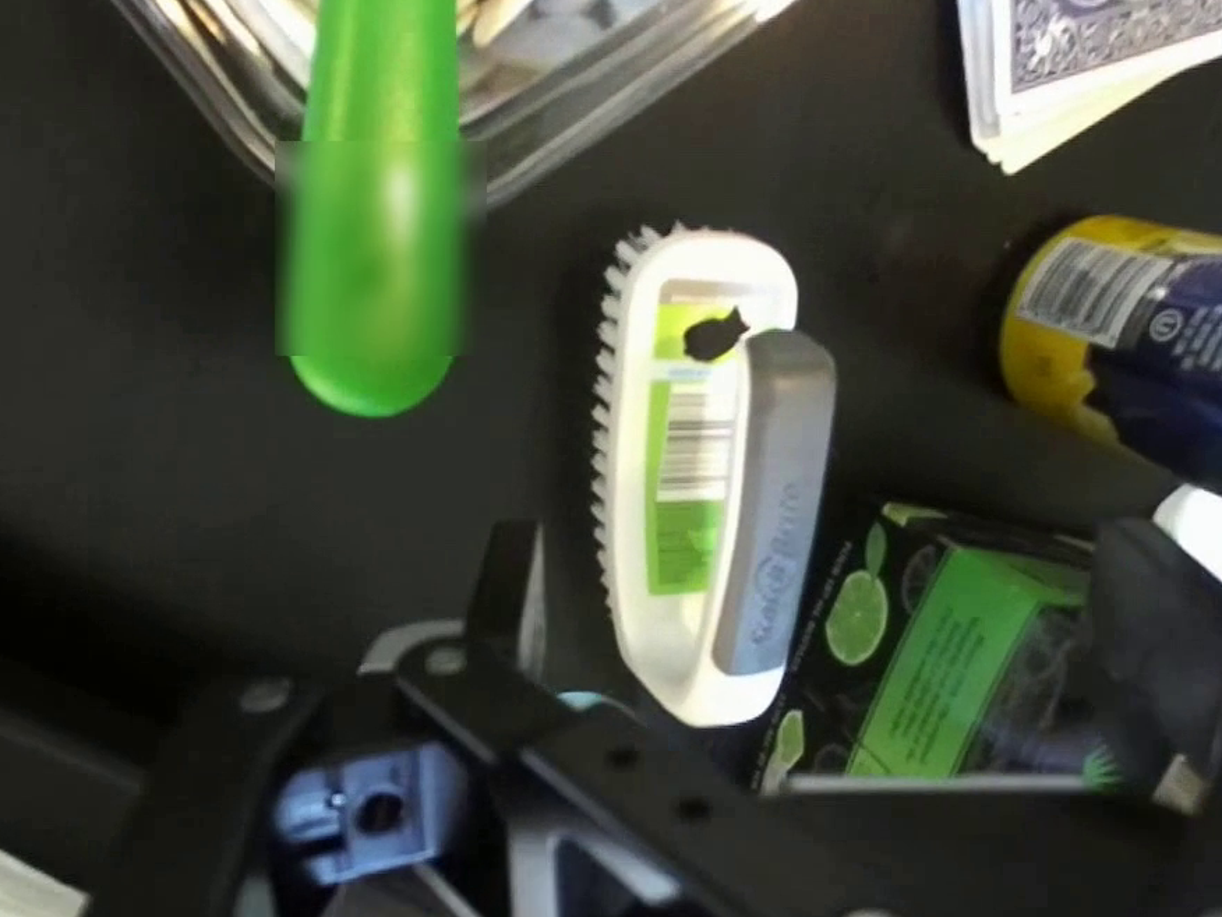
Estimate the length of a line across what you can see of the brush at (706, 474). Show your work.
Actual size ≈ 10.2 cm
Edges: (683, 723), (729, 231)
Size in pixels = √((729 - 683)² + (723 - 231)²) = 494 px
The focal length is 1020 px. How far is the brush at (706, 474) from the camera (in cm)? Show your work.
Distance = focal length · actual size / size in pixels = 1020 · 10.2 / 494 = 21.1 cm
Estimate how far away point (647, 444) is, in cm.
21.9
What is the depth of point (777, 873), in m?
0.075
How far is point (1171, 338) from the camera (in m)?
0.228
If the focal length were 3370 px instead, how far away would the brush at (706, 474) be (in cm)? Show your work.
Distance = focal length · actual size / size in pixels = 3370 · 10.2 / 494 = 69.6 cm
